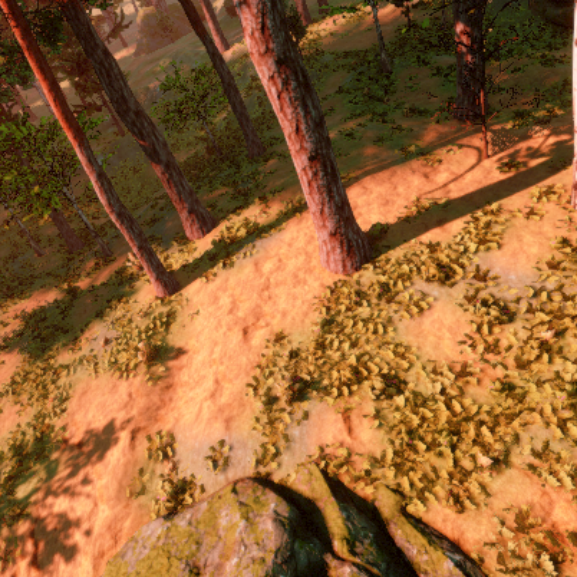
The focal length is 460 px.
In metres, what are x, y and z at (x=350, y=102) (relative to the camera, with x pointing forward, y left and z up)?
(22.39, -2.98, 9.22)

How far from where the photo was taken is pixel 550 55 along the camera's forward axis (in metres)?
19.8

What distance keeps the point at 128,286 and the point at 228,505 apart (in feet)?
37.0

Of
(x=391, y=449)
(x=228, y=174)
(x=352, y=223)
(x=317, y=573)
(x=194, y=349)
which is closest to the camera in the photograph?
(x=317, y=573)

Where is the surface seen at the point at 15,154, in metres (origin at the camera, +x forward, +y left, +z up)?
(21.83, 14.02, 6.89)

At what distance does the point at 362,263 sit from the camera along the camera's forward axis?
550 inches

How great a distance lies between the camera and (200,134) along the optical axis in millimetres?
31631

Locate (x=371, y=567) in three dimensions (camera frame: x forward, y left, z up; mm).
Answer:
(7933, -1276, -4475)

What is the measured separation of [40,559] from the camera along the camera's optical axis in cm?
1143

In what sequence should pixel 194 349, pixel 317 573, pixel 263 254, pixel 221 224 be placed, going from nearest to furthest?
pixel 317 573 → pixel 194 349 → pixel 263 254 → pixel 221 224

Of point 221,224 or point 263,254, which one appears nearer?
point 263,254

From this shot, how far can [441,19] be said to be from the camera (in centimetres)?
2778

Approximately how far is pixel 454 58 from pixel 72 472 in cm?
2430

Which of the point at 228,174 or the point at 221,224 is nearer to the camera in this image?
the point at 221,224

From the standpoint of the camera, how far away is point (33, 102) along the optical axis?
53.3 metres

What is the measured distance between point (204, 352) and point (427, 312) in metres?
6.58

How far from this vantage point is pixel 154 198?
89.1 feet

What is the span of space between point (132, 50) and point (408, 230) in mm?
55339

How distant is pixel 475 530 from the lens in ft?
28.6

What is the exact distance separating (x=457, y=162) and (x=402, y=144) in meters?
2.51

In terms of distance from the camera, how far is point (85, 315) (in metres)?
18.3

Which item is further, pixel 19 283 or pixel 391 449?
pixel 19 283

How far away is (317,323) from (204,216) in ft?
25.1
